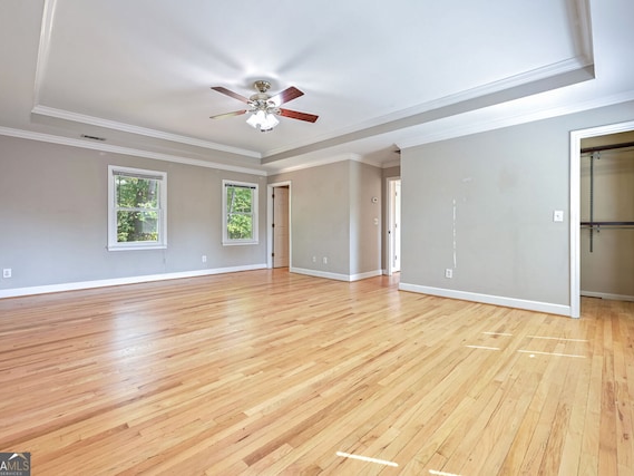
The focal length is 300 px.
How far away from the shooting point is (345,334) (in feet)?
9.79

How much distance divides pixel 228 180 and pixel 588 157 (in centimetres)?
654

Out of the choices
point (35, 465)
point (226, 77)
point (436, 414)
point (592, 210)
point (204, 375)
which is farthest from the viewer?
point (592, 210)

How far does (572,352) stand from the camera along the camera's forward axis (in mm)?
2570

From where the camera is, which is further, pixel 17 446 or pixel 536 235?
pixel 536 235

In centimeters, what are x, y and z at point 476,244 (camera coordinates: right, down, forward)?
(224, 9, 430)

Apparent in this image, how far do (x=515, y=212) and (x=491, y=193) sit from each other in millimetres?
383

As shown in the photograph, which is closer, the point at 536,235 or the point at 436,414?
the point at 436,414

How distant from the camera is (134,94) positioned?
146 inches

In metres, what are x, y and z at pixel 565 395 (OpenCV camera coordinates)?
(1.56, 0.99, 1.92)

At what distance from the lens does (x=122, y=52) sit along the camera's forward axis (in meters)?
2.84

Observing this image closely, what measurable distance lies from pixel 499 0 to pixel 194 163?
5721 millimetres

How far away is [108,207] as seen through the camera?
5.36m

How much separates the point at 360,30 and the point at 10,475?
11.3 feet

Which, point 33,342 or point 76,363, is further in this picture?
point 33,342

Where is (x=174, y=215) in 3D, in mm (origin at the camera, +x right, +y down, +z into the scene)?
(-2881, -450, 6155)

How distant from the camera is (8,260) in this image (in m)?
4.53

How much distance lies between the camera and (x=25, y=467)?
4.32 ft

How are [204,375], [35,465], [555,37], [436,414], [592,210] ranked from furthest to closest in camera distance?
[592,210] > [555,37] > [204,375] > [436,414] > [35,465]

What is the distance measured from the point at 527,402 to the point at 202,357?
7.50 feet

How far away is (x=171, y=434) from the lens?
153cm

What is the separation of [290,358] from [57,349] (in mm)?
2028

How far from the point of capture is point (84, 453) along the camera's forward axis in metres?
1.40
